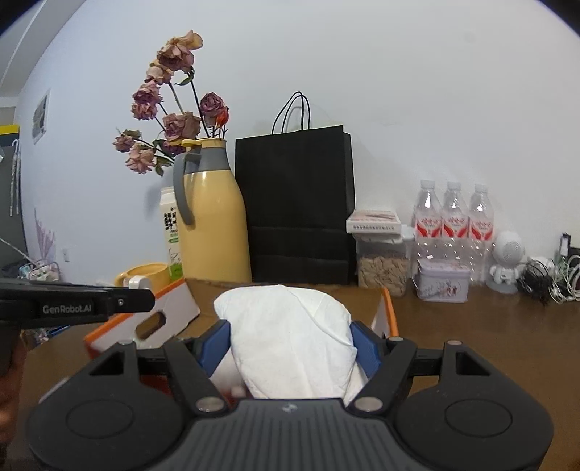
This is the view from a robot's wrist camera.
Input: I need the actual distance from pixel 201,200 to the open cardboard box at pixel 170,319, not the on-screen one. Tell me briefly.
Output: Close to 20.7 cm.
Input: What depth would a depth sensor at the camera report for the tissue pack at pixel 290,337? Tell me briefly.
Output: Somewhere near 13.2 cm.
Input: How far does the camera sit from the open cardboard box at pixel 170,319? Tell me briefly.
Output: Depth: 38.1 cm.
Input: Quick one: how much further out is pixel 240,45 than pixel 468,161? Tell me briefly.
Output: About 9.0 cm further away.
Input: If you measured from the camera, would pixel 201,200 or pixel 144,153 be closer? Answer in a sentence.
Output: Pixel 201,200 is closest.
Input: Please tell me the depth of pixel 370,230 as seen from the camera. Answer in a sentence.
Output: It's about 44.7 cm away.
